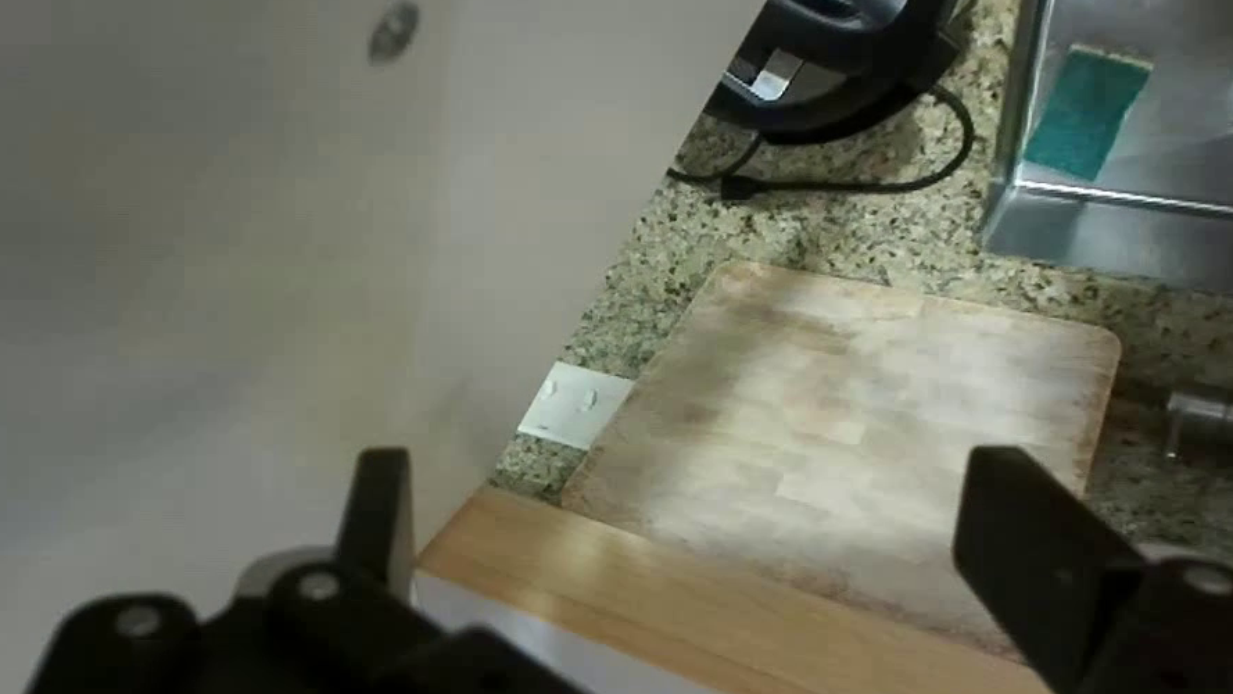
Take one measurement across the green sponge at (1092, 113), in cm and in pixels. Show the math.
Actual span ≈ 6.9 cm
Edges: (1050, 94), (1119, 126)
Span in pixels = √((1119 - 1050)² + (126 - 94)²) = 76 px
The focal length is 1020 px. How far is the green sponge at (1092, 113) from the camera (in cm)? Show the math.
Depth = focal length × actual span / span in pixels = 1020 × 6.9 / 76 = 92.6 cm
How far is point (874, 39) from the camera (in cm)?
63.0
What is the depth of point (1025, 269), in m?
0.925
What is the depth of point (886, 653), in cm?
40.1
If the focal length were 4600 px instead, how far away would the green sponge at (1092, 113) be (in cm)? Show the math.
Depth = focal length × actual span / span in pixels = 4600 × 6.9 / 76 = 417.6 cm
